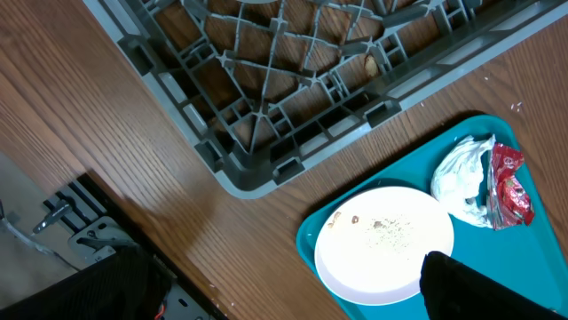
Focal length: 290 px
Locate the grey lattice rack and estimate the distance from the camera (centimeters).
(293, 80), 32 cm

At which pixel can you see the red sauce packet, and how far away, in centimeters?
(507, 186), 37 cm

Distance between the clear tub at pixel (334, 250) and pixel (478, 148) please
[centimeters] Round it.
I don't see the clear tub anywhere in the frame.

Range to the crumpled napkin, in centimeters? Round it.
Roughly 35 cm.

